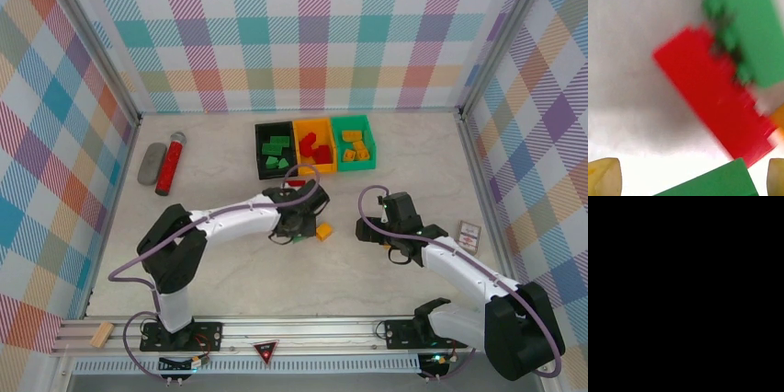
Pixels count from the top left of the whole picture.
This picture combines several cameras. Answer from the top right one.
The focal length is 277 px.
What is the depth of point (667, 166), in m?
0.145
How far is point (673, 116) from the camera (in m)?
0.142
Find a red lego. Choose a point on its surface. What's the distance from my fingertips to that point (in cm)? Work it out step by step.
Where the fingertips would meet: at (694, 173), depth ~ 9.3 cm
Red lego: at (714, 93), depth ~ 11.0 cm
Forward = object depth - fingertip depth = 11.0 - 9.3 = 1.7 cm
Right of the fingertips ~ 0.8 cm
Down from the fingertips ~ -2.6 cm
Total distance = sqrt(forward**2 + right**2 + down**2) = sqrt(1.7**2 + 0.8**2 + (-2.6)**2) = 3.2 cm
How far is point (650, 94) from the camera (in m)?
0.140
